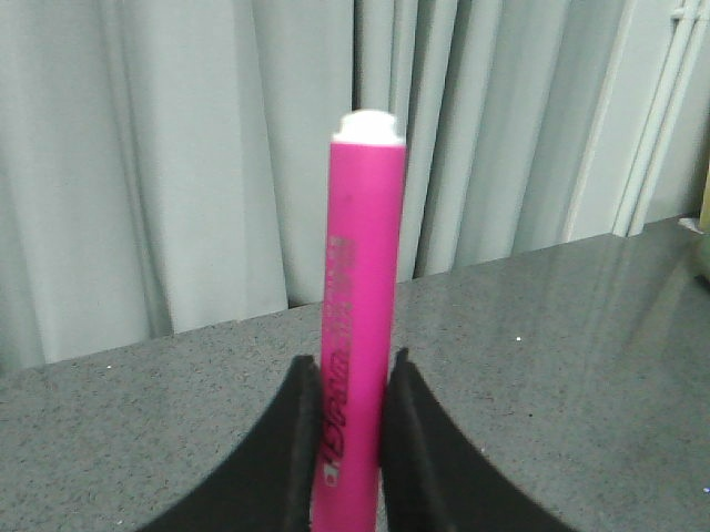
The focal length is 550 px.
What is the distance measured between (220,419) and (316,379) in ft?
1.257

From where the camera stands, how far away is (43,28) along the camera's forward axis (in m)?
0.392

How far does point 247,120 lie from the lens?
50.1cm

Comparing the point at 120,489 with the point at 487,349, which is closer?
the point at 120,489

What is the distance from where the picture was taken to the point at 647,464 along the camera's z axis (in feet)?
1.485

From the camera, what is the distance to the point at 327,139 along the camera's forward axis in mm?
605

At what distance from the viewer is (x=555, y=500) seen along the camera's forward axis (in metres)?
0.411

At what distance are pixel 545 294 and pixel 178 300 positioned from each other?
17.92 inches

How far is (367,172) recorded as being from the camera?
0.093 m

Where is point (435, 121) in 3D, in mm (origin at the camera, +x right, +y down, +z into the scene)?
(97, -150, 667)

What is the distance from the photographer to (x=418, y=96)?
2.114 ft

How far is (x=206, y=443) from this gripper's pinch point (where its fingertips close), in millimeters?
352

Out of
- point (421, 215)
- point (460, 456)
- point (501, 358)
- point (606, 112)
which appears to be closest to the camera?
point (460, 456)

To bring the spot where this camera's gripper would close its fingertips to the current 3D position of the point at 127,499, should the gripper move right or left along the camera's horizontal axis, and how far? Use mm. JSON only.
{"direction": "left", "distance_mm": 155}

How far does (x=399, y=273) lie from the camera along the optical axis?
739mm

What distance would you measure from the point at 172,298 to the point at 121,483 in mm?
200

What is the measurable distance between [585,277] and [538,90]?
0.266 m

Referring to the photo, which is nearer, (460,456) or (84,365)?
(460,456)

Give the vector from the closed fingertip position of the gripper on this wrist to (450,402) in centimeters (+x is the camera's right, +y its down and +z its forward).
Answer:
(8.7, 11.2, 38.3)

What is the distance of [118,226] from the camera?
48.6 cm

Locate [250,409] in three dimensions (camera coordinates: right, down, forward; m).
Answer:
(-0.089, 0.140, 0.465)

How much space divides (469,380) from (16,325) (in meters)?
0.414

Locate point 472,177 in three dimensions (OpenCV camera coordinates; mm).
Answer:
(159, -91, 748)

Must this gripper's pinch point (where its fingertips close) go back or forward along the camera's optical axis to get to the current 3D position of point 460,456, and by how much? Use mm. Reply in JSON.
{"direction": "back", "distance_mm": 37}

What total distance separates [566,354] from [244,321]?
1.134ft

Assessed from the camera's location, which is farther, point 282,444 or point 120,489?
point 120,489

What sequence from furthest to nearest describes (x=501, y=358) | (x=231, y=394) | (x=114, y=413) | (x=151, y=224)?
(x=501, y=358) > (x=151, y=224) > (x=231, y=394) > (x=114, y=413)
